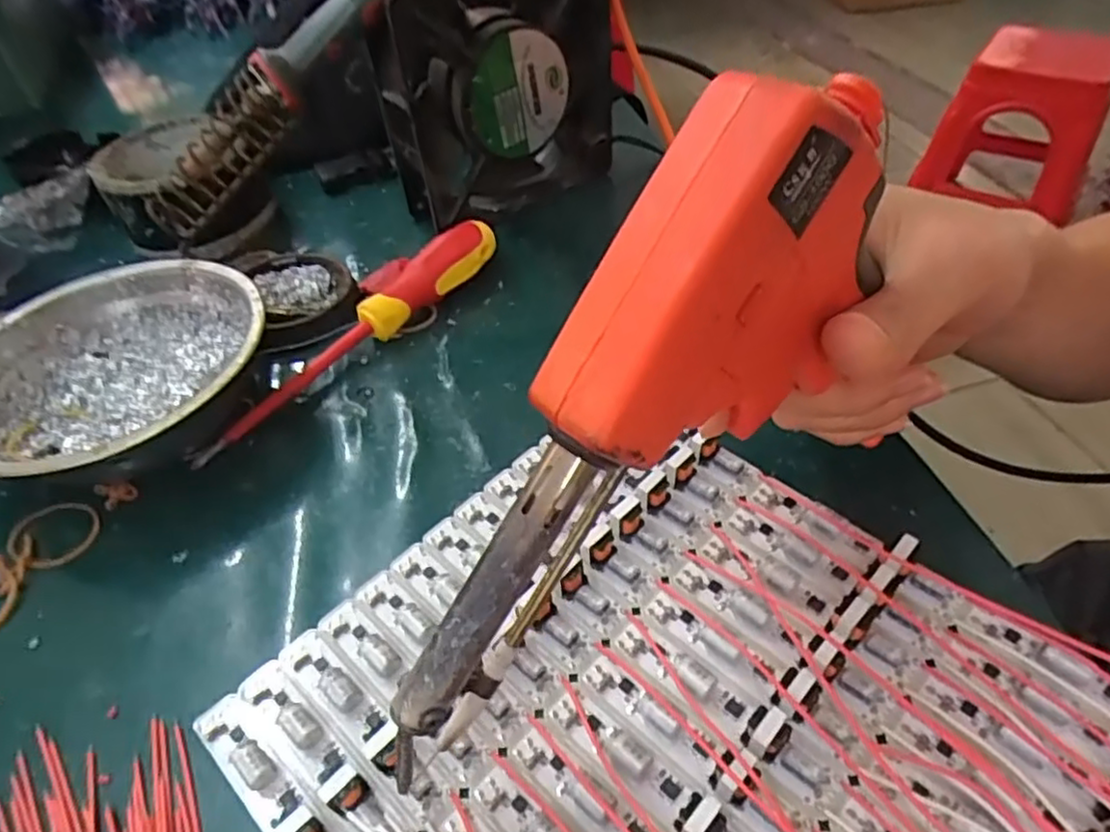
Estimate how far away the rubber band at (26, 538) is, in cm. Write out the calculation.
Edge pixels: (3, 553), (101, 520)
Physical size ≈ 3.9 cm
Size in the image = √((101 - 3)² + (553 - 520)²) = 103 px
Focal length ≈ 690 px
Depth = focal length · physical size / size in the image = 690 · 3.9 / 103 = 26.1 cm
